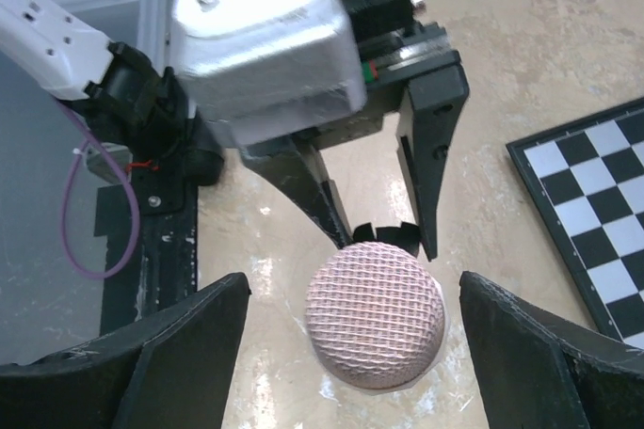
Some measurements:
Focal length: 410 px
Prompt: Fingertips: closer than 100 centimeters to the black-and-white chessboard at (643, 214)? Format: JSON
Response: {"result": true}

